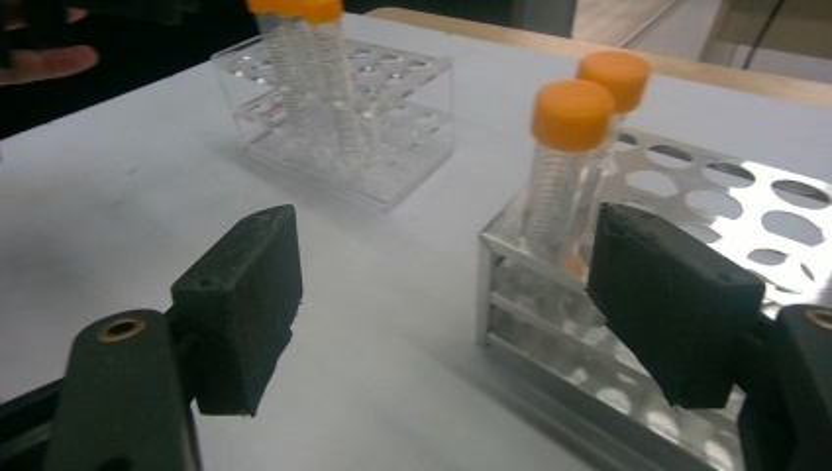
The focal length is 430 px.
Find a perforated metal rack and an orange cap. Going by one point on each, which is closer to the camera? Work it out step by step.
Perforated metal rack: at (752, 209), depth: about 15.6 cm
Orange cap: at (573, 104), depth: about 11.3 cm
Compare the depths: 11.3 < 15.6
Closer: orange cap
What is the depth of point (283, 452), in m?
0.177
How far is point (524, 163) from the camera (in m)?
0.309
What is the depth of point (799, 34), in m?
1.143
